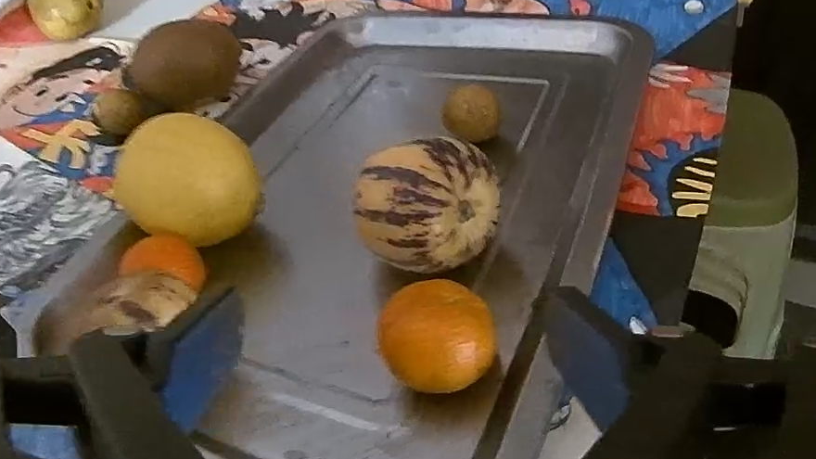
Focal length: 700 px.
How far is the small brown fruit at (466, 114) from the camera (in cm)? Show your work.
Actual size: about 2.7 cm
Opposite edges: (441, 114), (502, 114)
Size in pixels = 502 - 441 = 61 px
Depth = focal length * actual size / size in pixels = 700 * 2.7 / 61 = 31.0 cm
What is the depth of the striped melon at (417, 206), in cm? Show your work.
Actual size: about 5.2 cm
Opposite edges: (352, 206), (500, 206)
Size in pixels = 500 - 352 = 148 px
Depth = focal length * actual size / size in pixels = 700 * 5.2 / 148 = 24.6 cm
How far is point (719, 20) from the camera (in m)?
0.348
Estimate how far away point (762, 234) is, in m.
0.638
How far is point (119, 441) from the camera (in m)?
0.063
